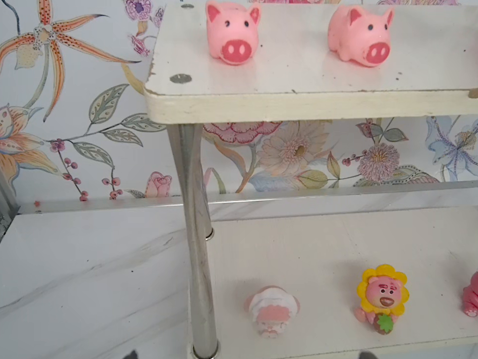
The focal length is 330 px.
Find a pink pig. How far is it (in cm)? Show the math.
Pixel: (233, 22)
Edge pixels: (207, 31), (257, 35)
Apparent size = √((257 - 207)² + (35 - 31)²) = 50 px
Actual size ≈ 2.9 cm
Depth = focal length · actual size / apparent size = 330 · 2.9 / 50 = 19.1 cm
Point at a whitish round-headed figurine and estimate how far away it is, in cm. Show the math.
Pixel: (272, 306)
Edge pixels: (253, 322), (294, 298)
Apparent size = √((294 - 253)² + (322 - 298)²) = 48 px
Actual size ≈ 5.0 cm
Depth = focal length · actual size / apparent size = 330 · 5.0 / 48 = 34.4 cm
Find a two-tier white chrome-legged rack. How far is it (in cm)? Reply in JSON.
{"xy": [443, 74], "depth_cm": 20.0}
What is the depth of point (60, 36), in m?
0.47
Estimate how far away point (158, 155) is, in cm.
61.0
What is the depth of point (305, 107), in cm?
17.9
